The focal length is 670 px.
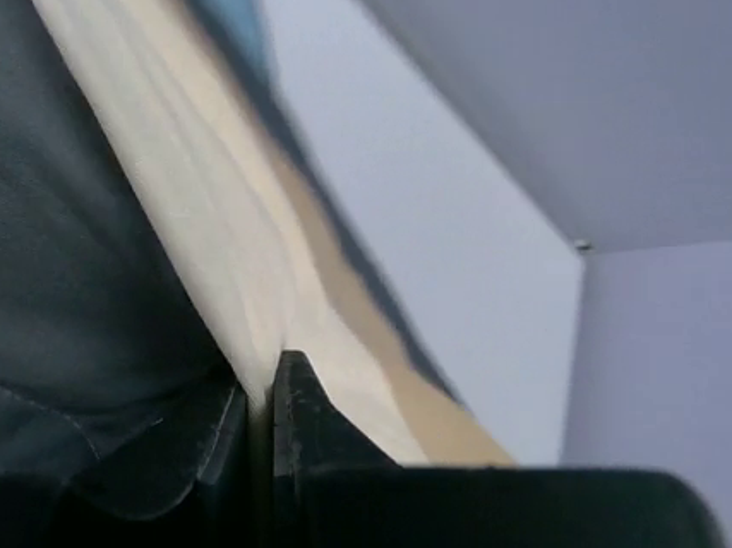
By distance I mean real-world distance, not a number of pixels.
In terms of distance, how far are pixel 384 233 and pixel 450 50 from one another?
22.8cm

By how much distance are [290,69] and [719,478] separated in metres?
0.66

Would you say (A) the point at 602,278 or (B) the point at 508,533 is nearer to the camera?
(B) the point at 508,533

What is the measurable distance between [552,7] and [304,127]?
26.7cm

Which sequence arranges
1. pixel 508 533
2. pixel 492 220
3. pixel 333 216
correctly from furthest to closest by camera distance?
pixel 492 220 > pixel 333 216 > pixel 508 533

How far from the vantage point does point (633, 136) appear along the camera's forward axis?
765 millimetres

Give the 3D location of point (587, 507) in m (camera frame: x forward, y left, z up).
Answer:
(0.034, -0.011, -0.012)

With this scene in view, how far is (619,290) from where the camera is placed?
38.33 inches

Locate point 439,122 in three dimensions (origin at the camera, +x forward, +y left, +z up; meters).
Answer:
(0.716, -0.075, 0.159)

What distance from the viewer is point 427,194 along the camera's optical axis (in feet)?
2.25

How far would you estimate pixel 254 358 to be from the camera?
12.9cm

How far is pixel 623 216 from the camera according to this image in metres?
0.91

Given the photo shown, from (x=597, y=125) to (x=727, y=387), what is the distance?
1.155 ft

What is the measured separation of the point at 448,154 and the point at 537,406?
32.9cm

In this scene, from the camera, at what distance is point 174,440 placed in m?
0.09

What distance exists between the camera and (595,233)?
963 millimetres

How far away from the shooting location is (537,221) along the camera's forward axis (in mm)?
878

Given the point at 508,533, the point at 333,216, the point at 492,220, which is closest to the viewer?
the point at 508,533

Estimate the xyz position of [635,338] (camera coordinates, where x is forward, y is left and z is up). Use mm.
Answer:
(929, -355, -86)

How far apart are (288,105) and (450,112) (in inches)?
9.87

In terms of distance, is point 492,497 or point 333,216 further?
point 333,216

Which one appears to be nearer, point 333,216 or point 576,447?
point 333,216

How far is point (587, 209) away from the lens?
91.5cm
